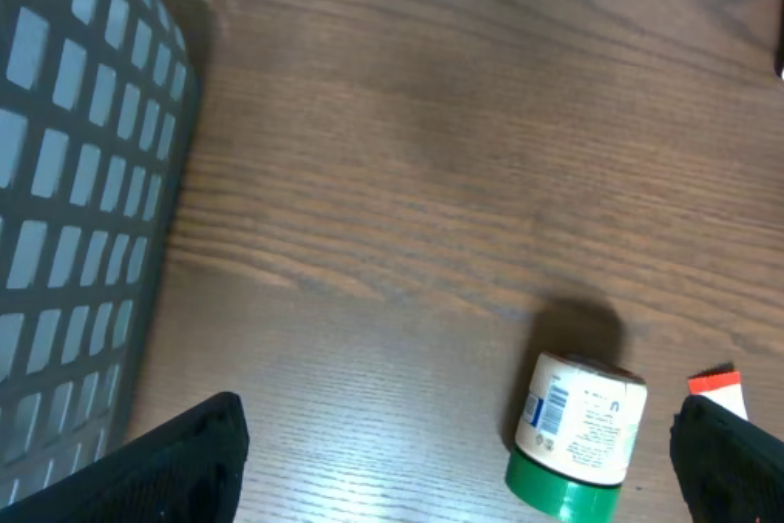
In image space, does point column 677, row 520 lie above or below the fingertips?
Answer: below
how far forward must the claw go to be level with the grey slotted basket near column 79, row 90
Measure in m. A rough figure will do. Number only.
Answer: 0.14
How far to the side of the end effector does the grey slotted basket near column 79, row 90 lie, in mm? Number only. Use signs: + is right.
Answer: -154
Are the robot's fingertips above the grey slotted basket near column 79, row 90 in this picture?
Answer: no
